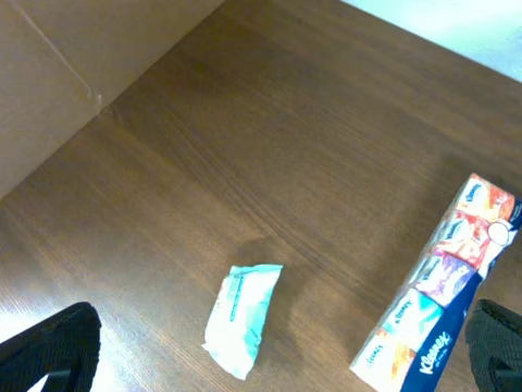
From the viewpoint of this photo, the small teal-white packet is 38.6 cm away.
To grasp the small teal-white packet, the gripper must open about 6.1 cm.
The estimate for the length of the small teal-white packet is 11.3 cm.
